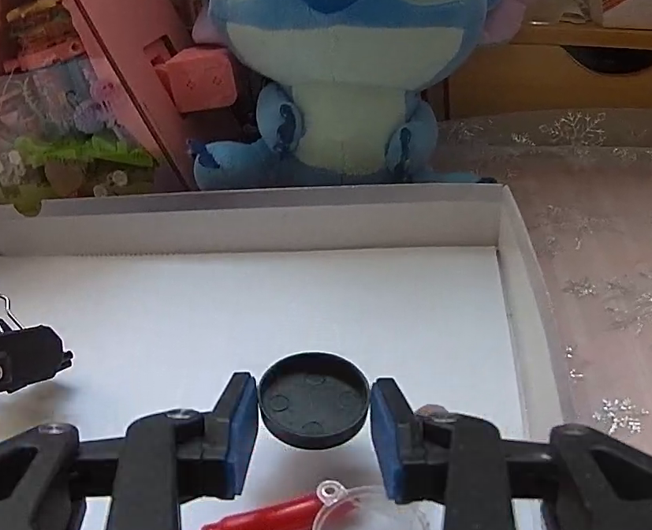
Prompt: What's the z-distance of point x=80, y=236 from the camera? Use cm. Reply in plain English.
Response: The depth of point x=80, y=236 is 31.1 cm.

Prompt: Quick check: how far is point x=555, y=28 from point x=151, y=56? Use cm. Reply in plain English.
Response: The estimated distance from point x=151, y=56 to point x=555, y=28 is 26.0 cm.

Prompt: Point x=548, y=381 is how far from point x=609, y=106? Use cm. Reply in plain English.
Response: As the crow flies, point x=609, y=106 to point x=548, y=381 is 26.2 cm.

Prompt: Estimate depth: point x=555, y=28. Use cm. Reply in plain English.
Response: Point x=555, y=28 sits 34.5 cm from the camera.

Prompt: What's the additional depth of point x=609, y=106 compared with point x=548, y=381? Use cm. Reply in plain English.
Response: Behind point x=548, y=381, at a greater camera distance, sits point x=609, y=106, by 18.3 cm.

Prompt: Estimate the distance that separates point x=627, y=28 and point x=172, y=128. Use cm. Reply in plain English.
Response: The Euclidean distance from point x=627, y=28 to point x=172, y=128 measures 30.6 cm.

Prompt: So how far away from us is point x=151, y=56 in this picture? Use cm. Reply in plain English.
Response: The estimated depth of point x=151, y=56 from the camera is 33.1 cm.

